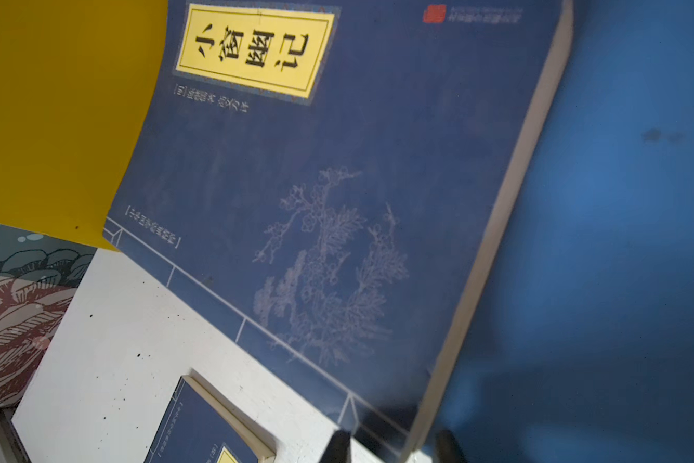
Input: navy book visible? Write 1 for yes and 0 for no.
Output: 1
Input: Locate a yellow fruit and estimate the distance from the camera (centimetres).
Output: The camera can't see the yellow fruit from here.
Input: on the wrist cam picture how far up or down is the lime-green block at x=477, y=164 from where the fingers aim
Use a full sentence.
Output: I don't see the lime-green block anywhere in the frame.
